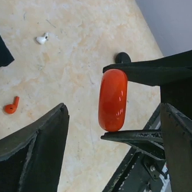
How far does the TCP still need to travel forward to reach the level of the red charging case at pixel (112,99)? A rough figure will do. 1 centimetre
